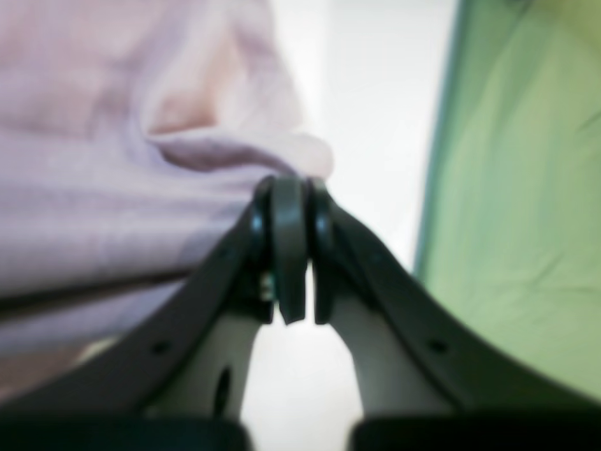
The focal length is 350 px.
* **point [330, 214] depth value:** 9.7 cm.
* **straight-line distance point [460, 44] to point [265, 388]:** 28.3 cm.
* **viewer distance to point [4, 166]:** 13.5 cm.
